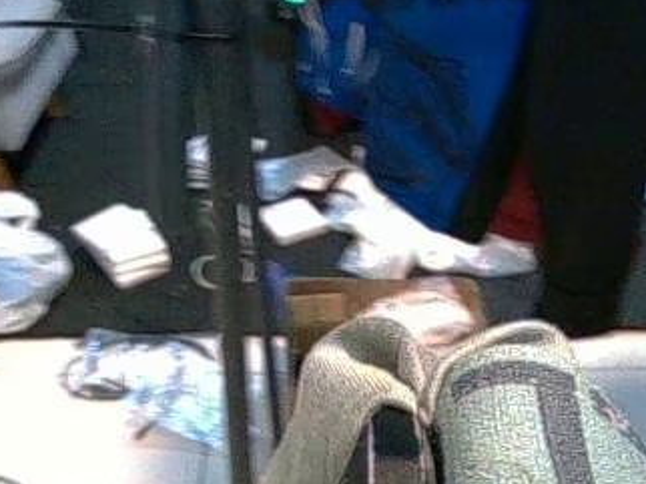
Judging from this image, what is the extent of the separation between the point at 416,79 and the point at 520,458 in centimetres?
49.2

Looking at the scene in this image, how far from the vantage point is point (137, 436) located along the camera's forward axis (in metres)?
1.16

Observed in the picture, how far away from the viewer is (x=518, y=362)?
0.09 meters

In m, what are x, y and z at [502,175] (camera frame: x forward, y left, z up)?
(0.555, -0.123, 0.045)

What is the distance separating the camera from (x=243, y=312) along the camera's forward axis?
1.463 ft

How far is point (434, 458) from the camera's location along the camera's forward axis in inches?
3.26

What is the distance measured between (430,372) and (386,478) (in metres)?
0.02

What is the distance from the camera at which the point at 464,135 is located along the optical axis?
0.54 m

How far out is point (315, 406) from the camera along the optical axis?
10.3 cm

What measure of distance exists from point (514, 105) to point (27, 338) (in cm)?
101.6

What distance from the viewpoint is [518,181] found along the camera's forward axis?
560 mm

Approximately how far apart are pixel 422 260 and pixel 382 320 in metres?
1.29

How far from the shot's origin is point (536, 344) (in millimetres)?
97

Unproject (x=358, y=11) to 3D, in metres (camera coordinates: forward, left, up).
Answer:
(0.616, -0.027, 0.169)

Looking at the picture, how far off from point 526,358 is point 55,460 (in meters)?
1.14

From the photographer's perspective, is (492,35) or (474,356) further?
(492,35)

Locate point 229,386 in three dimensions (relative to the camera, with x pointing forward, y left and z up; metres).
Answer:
(0.478, 0.054, -0.085)

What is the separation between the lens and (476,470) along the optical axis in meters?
0.07

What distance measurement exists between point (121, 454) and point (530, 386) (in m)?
1.13
